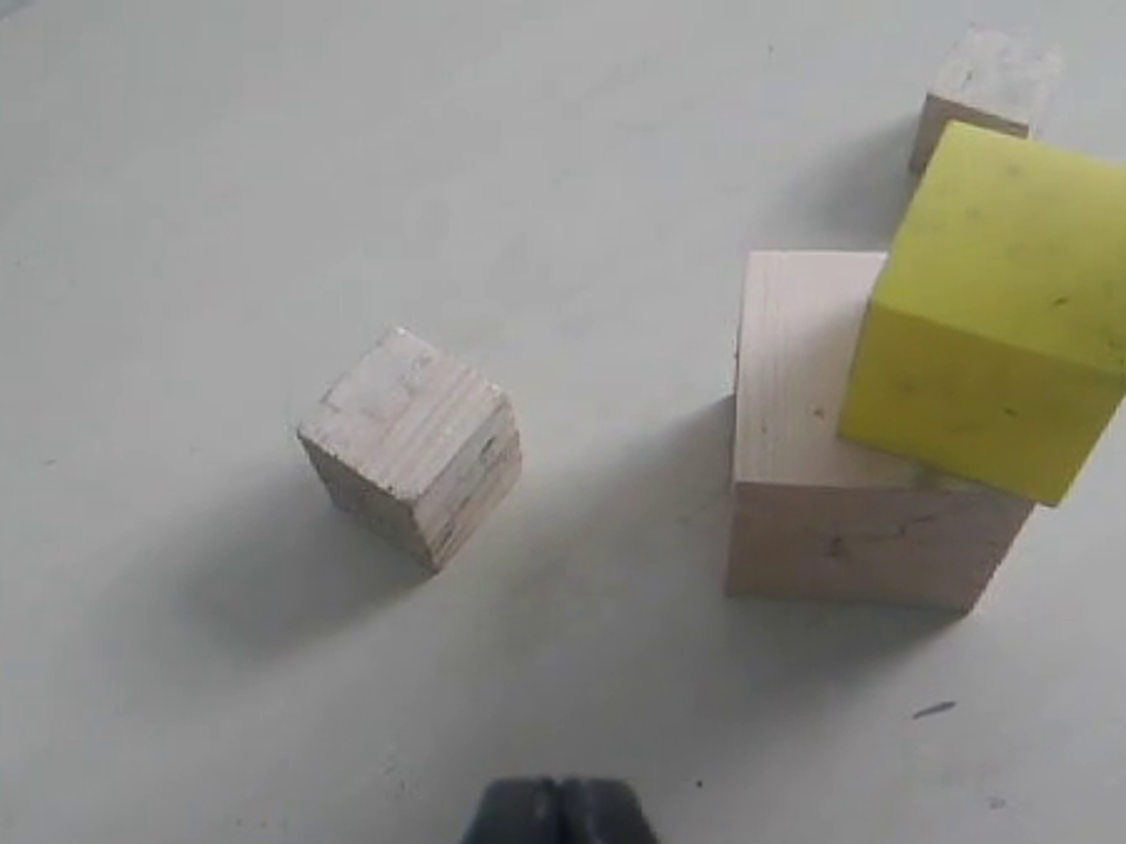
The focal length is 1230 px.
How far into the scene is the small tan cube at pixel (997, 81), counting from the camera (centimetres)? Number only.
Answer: 43.9
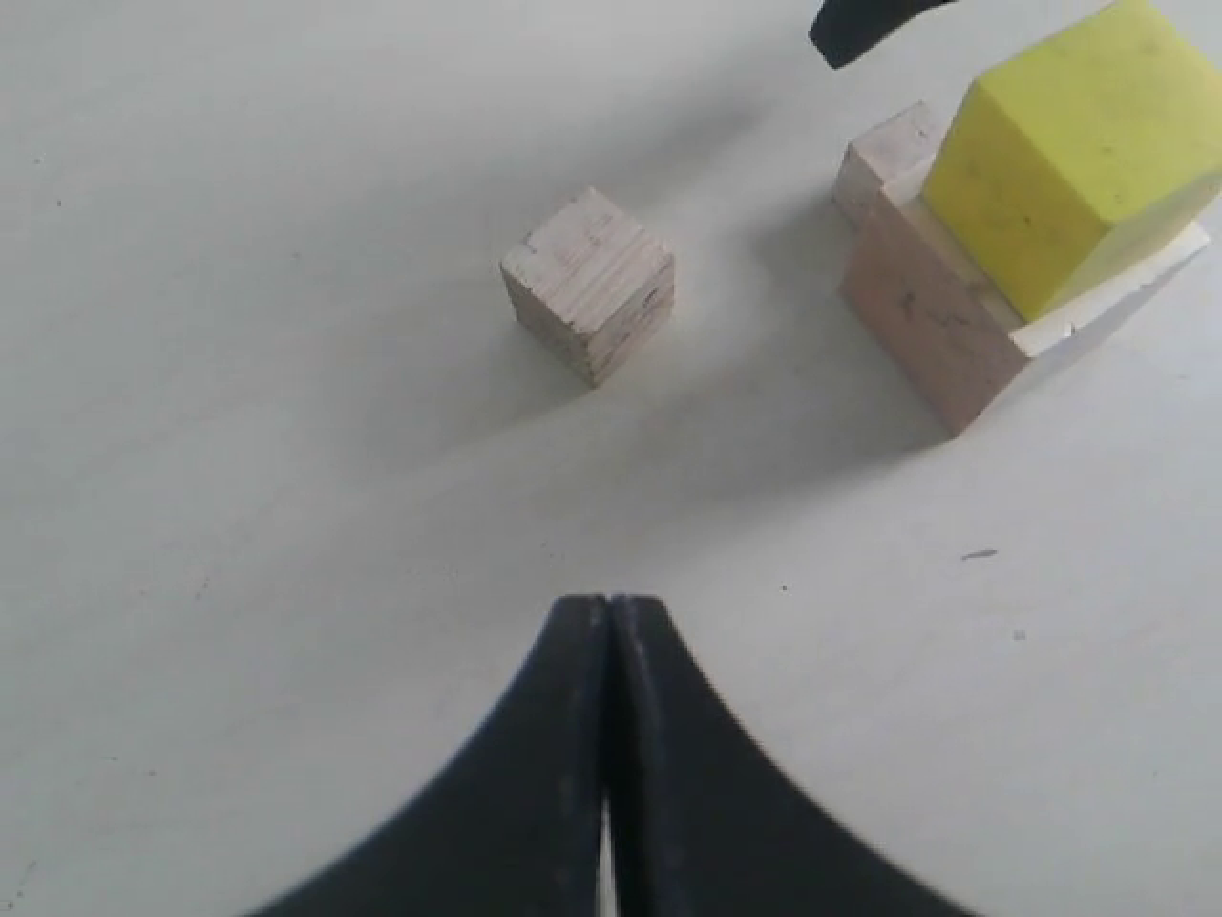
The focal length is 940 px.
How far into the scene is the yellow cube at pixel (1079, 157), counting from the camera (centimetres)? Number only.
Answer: 26.6
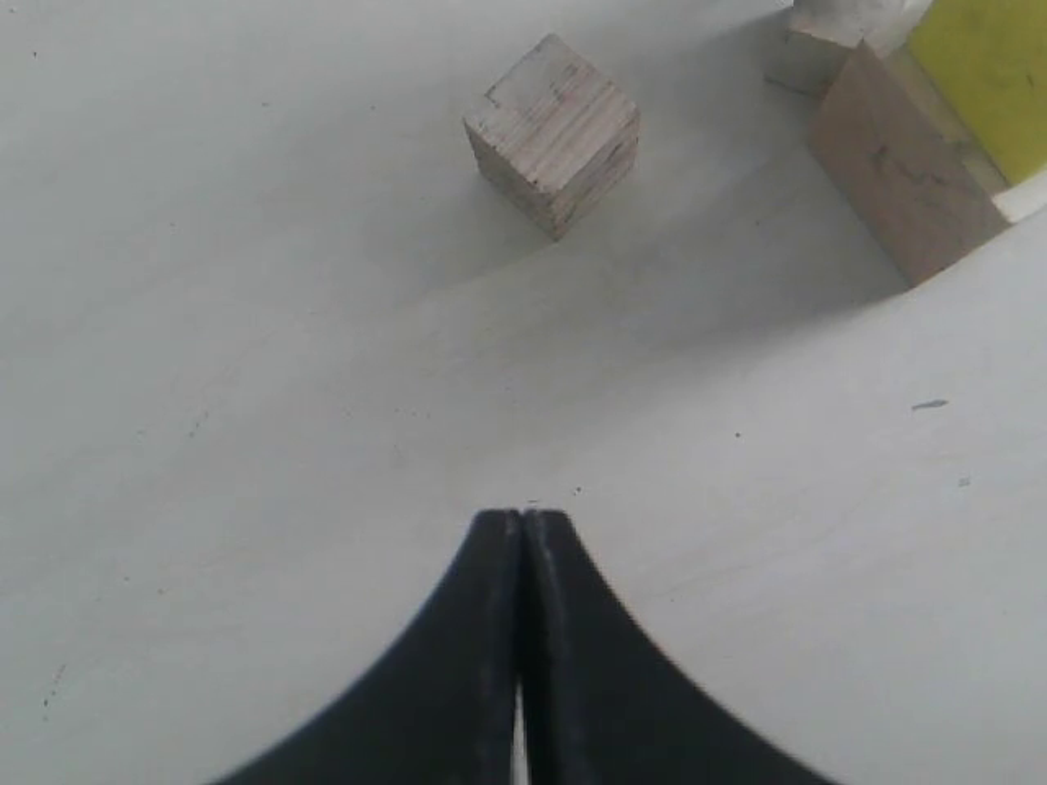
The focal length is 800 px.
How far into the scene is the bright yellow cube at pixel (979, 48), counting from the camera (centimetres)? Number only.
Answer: 24.2
